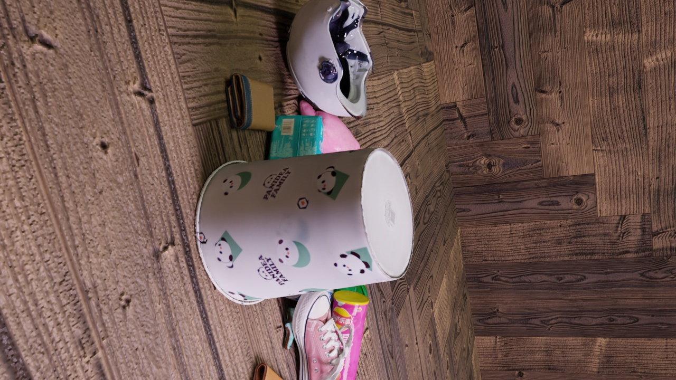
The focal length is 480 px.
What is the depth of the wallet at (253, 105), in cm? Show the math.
Edge pixels: (239, 73), (239, 129)
Physical size ≈ 9.5 cm
Size in the image = 129 - 73 = 56 px
Distance from the camera = focal length * physical size / size in the image = 480 * 9.5 / 56 = 81.4 cm
